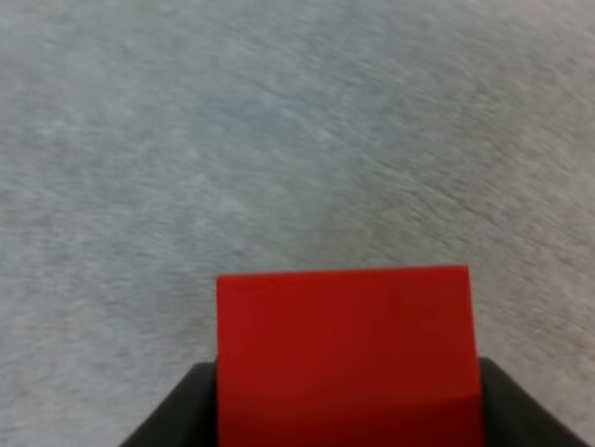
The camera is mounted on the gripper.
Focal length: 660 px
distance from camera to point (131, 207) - 267 millimetres
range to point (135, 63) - 280 millimetres
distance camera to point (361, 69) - 285 millimetres
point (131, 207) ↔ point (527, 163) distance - 166 millimetres
